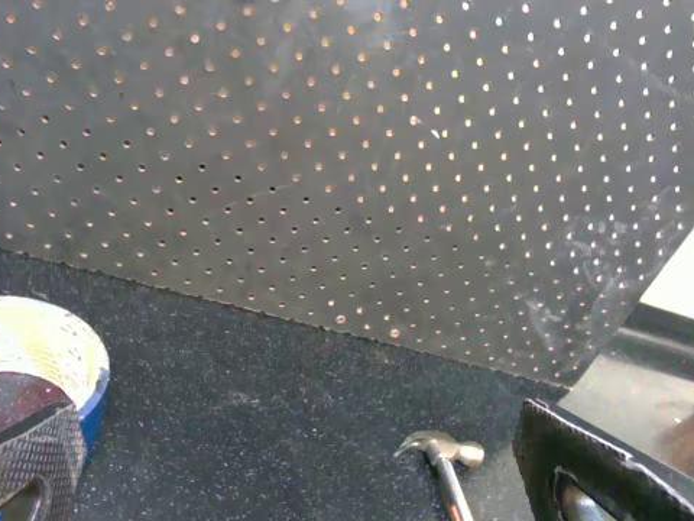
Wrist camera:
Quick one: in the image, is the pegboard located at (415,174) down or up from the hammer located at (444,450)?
up
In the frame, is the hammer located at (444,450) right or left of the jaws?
right
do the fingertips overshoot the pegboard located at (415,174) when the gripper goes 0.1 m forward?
no
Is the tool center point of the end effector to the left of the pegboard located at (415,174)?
yes
